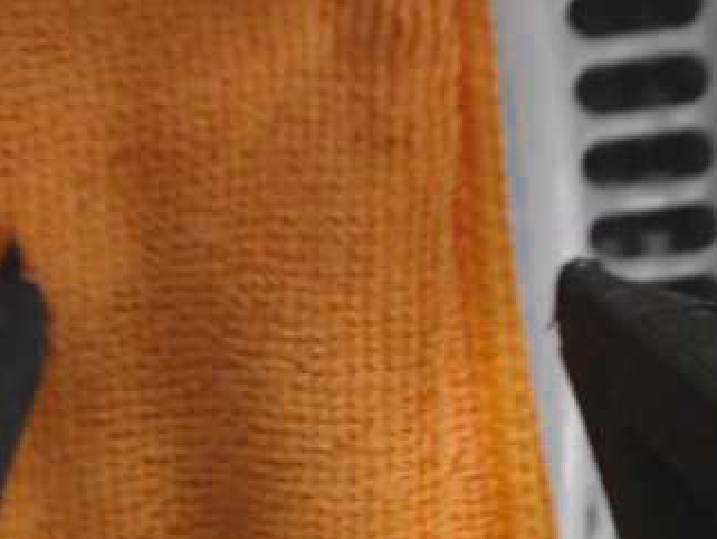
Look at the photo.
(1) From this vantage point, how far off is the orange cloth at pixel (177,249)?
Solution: 163mm
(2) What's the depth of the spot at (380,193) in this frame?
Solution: 163mm
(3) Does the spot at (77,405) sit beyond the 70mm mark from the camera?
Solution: yes
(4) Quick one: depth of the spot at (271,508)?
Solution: 165mm
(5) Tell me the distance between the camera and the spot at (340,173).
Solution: 162mm
